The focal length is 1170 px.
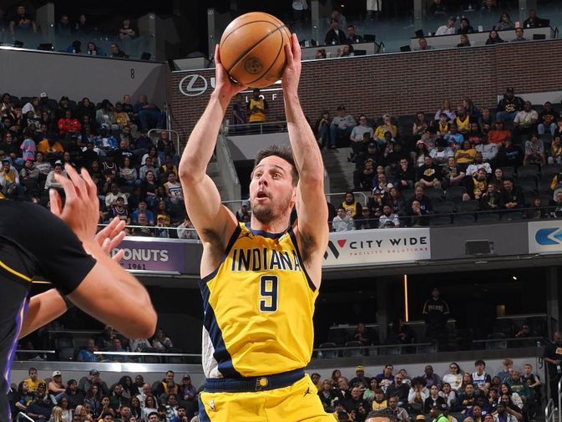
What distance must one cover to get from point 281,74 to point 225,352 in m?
1.75

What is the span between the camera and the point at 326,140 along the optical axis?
30896 mm

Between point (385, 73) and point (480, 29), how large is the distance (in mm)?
2966

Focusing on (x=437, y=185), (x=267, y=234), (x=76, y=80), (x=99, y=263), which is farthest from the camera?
(x=76, y=80)

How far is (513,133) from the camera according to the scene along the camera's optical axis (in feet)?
92.7

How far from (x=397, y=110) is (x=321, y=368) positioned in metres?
10.00

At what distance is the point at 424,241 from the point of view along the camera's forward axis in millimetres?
26321

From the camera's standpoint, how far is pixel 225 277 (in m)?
6.57

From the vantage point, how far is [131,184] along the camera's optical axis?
90.5ft

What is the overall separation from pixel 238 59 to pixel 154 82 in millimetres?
28202

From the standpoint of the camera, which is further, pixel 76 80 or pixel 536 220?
pixel 76 80

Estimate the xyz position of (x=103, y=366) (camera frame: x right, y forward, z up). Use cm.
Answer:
(-377, 2489, -331)

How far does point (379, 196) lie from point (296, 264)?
65.1 ft

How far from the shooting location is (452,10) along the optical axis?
33.3 metres

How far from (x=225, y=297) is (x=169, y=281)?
22643 mm

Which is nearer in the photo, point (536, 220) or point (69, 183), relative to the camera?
point (69, 183)

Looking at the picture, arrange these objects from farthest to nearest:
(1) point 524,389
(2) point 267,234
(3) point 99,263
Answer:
(1) point 524,389, (2) point 267,234, (3) point 99,263

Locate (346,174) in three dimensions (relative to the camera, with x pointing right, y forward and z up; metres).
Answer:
(1.71, 30.14, 0.95)

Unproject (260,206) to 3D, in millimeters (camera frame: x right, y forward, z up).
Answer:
(-121, 6790, 24)

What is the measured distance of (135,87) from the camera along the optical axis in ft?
113

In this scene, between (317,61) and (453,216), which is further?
(317,61)

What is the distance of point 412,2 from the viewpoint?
34.1 metres

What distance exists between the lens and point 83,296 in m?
3.54
